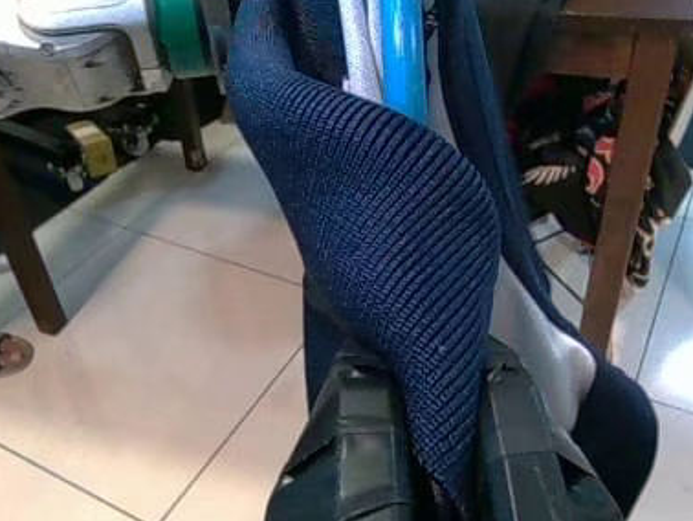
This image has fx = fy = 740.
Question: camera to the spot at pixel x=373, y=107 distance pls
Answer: Roughly 3.3 in.

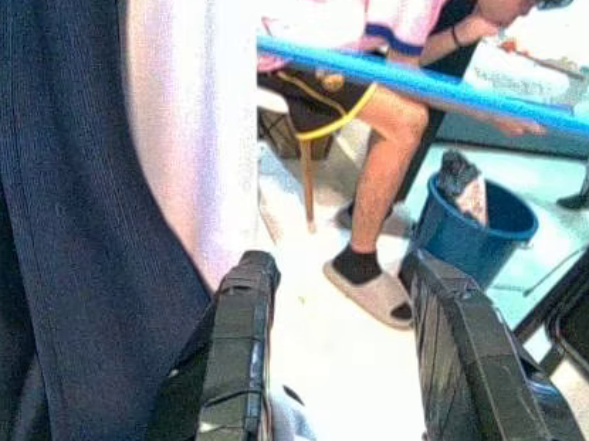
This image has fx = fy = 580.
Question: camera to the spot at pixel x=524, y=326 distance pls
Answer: Roughly 34.8 in.

